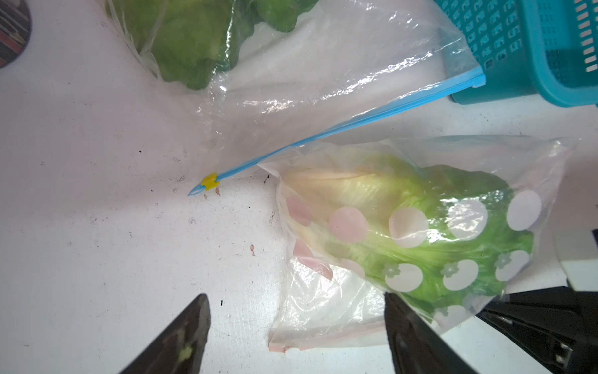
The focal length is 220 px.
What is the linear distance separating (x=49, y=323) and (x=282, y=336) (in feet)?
0.663

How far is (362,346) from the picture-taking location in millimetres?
240

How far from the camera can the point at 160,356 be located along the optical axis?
0.209 feet

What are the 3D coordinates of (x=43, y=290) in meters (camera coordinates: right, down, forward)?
(-0.218, 0.083, 0.188)

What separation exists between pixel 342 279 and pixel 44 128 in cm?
30.4

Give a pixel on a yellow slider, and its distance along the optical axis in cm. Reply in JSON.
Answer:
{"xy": [211, 184], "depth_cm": 21.0}

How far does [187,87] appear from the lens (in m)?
0.208

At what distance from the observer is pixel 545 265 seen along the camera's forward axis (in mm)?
289

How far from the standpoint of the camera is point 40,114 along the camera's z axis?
18.9 centimetres

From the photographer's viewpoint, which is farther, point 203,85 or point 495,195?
point 203,85

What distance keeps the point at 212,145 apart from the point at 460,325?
334 mm

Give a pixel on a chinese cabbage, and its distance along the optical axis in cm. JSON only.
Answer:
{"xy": [373, 190], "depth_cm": 14.9}

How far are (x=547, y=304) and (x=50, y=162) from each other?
46.4cm

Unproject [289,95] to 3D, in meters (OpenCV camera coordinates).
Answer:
(-0.010, -0.089, 0.229)

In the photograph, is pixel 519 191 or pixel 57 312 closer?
pixel 519 191

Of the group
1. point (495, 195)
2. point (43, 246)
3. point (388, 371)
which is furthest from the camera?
point (388, 371)

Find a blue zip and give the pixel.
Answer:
[355,124]

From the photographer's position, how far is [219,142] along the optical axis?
0.708ft

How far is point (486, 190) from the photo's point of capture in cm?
14.3

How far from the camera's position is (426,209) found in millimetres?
140
